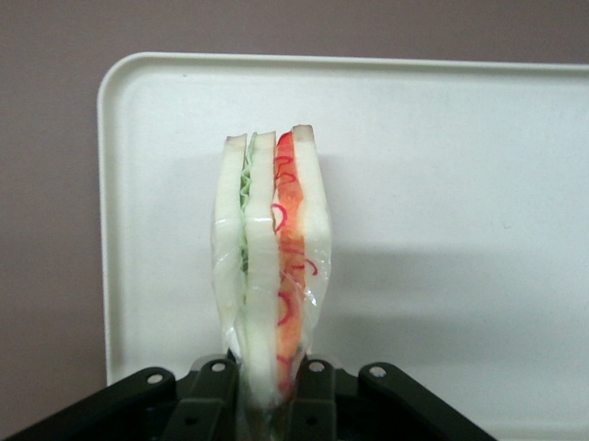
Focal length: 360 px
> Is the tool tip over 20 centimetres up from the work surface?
No.
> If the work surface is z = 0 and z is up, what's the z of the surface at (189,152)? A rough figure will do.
About 0 centimetres.
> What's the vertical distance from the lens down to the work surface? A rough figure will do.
About 25 centimetres.
